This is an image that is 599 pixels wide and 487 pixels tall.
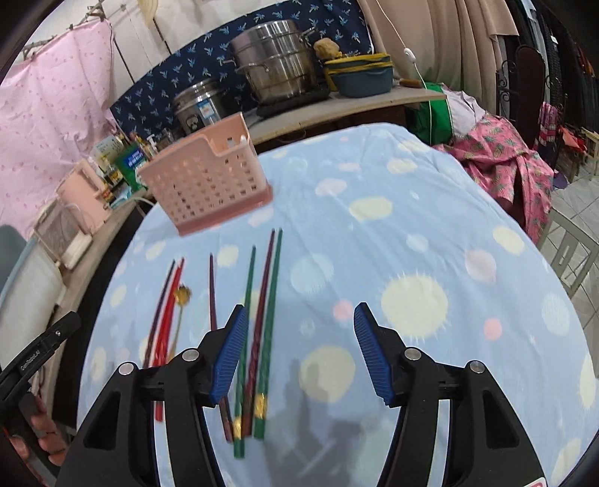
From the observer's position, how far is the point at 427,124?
0.686 metres

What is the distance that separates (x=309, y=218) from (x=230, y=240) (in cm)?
11.5

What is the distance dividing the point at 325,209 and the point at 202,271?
184mm

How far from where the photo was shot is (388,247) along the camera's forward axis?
22.9cm

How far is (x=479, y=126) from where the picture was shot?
1.839ft

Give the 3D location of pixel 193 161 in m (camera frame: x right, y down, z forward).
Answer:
(-0.155, -0.130, 0.292)

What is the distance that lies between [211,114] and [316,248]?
84.3 cm

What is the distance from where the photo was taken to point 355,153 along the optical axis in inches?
15.67

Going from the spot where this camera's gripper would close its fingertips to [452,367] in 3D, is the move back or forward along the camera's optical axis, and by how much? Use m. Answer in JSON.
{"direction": "back", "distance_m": 0.061}

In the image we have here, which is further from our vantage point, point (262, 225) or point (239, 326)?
point (262, 225)

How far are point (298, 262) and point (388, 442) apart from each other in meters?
0.197

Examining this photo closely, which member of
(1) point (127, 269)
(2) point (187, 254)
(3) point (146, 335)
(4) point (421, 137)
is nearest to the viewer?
(3) point (146, 335)

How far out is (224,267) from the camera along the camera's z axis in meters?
0.285

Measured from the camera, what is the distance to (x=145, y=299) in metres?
0.293

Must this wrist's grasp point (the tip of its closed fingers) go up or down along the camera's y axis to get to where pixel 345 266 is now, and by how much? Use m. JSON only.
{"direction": "up", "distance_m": 0.022}

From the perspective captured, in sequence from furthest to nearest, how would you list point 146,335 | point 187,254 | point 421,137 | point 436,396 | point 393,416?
point 421,137
point 187,254
point 146,335
point 393,416
point 436,396

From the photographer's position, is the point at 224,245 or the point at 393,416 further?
the point at 224,245

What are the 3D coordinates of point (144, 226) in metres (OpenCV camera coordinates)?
(-0.394, -0.065, 0.485)

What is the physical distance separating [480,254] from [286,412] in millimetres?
232

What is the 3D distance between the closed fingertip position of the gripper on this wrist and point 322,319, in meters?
0.077

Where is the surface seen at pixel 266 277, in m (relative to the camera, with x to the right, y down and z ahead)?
(-0.038, 0.028, 0.253)

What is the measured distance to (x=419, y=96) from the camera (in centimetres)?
52.3

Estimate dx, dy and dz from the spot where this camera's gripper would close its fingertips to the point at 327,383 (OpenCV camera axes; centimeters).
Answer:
(1.9, 6.6, 3.1)

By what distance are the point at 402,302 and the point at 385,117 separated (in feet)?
2.320

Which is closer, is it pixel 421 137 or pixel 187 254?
pixel 187 254

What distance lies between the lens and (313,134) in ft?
2.161

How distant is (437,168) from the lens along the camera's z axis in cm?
29.6
